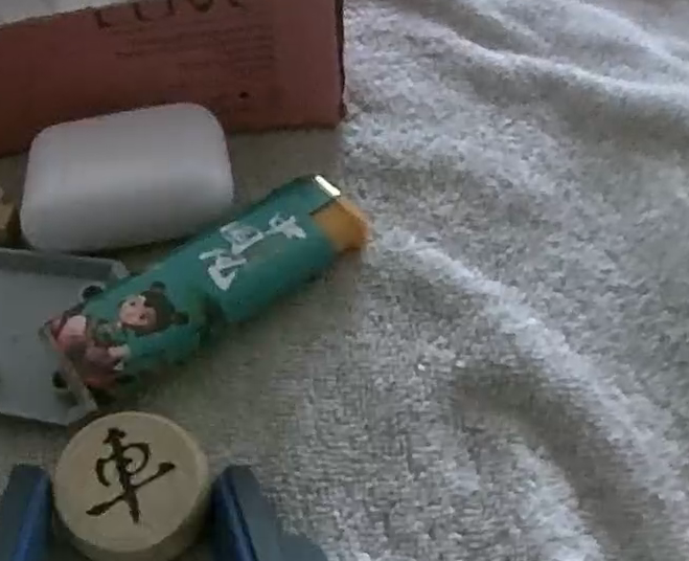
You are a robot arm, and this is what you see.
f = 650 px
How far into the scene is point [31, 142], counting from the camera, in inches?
That's 6.9 in.

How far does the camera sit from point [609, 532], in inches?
4.6 in from the camera.

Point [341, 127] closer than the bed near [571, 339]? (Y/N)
N

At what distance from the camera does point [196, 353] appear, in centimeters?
I'd estimate 13.7 cm.

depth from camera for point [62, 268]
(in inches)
Roughly 5.8 in.

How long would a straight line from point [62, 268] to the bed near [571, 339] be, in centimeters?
Close to 12.5 cm.

